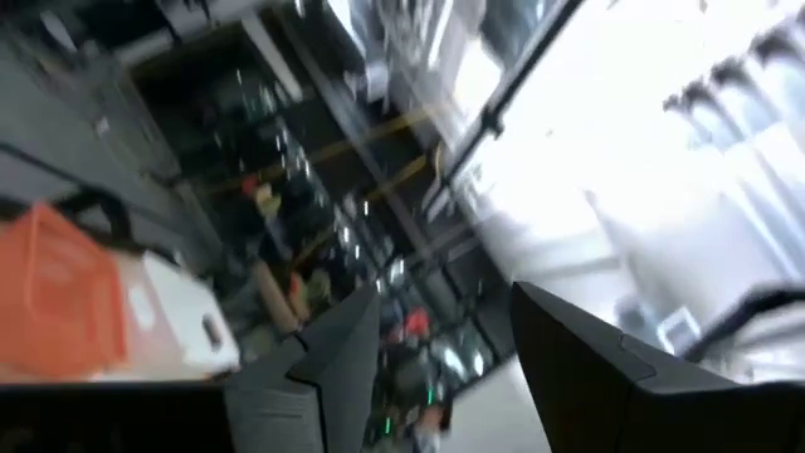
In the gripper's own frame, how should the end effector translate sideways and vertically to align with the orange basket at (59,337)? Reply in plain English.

The alignment correction needed for the orange basket at (59,337) in the end effector's frame is 0.309 m left and 0.149 m down.

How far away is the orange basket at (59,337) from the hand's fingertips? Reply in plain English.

The distance from the fingertips to the orange basket at (59,337) is 0.395 m.

